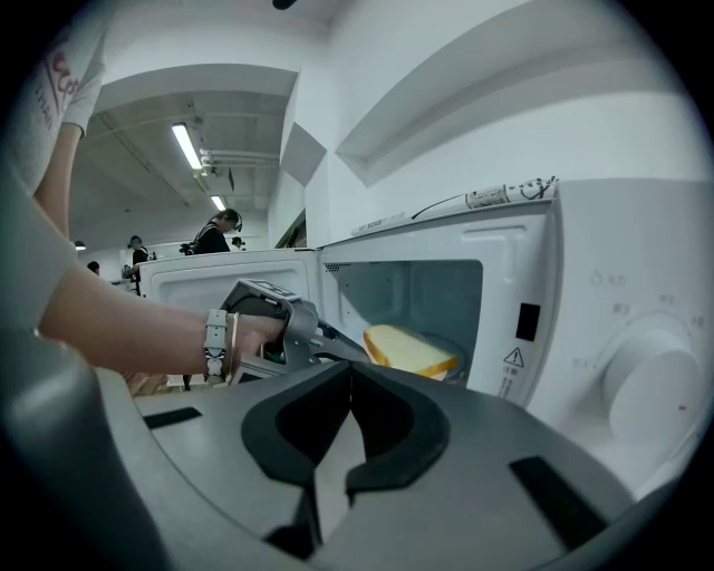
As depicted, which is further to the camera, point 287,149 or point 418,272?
point 287,149

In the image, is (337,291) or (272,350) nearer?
(272,350)

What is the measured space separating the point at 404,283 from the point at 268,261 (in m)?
0.35

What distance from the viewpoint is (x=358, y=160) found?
0.69 metres

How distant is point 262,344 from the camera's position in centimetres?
13.5

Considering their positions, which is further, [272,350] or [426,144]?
[426,144]

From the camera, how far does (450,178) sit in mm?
401

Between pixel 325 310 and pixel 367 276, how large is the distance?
13.2 centimetres

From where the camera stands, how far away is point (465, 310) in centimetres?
34.8

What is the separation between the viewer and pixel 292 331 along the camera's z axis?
0.15m

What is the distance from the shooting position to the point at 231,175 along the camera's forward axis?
104.76 inches

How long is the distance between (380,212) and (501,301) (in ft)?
2.17

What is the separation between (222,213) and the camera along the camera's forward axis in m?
1.28

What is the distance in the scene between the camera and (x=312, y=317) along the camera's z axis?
0.551ft

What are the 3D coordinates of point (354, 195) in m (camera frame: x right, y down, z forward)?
(-0.005, -0.376, 0.698)

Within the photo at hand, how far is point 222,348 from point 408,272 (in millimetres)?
444

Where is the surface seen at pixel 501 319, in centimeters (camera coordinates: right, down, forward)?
(9.4, 2.5, 8.8)

